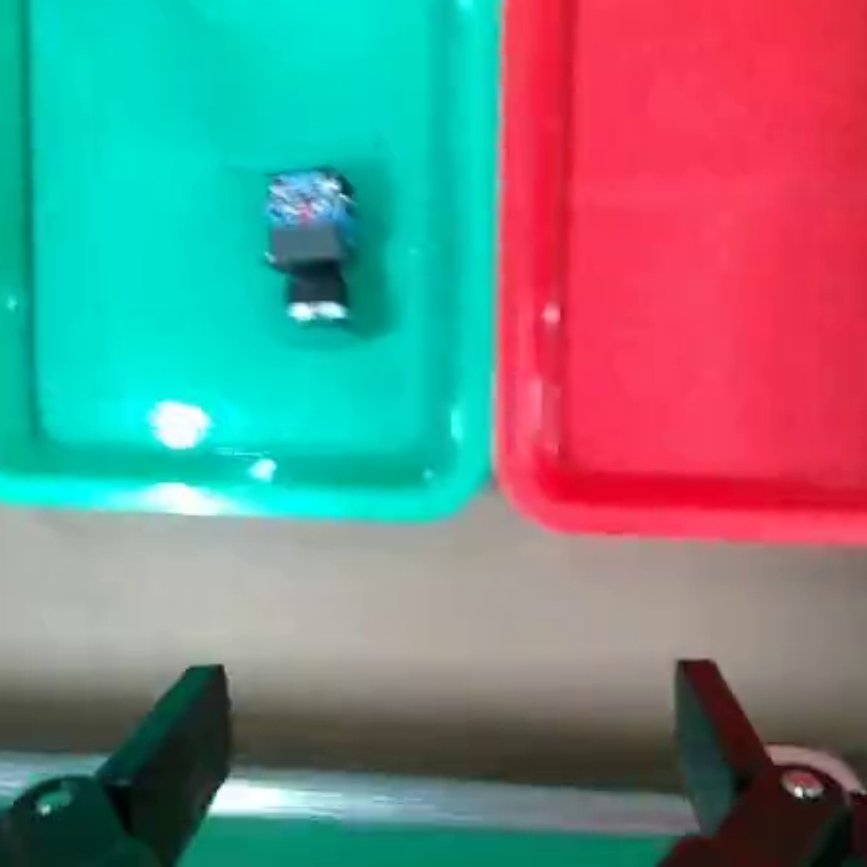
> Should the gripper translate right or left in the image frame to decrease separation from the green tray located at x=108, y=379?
Left
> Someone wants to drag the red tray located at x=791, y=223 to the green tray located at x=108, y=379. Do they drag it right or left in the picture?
Left
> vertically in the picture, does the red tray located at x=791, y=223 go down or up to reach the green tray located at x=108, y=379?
Down
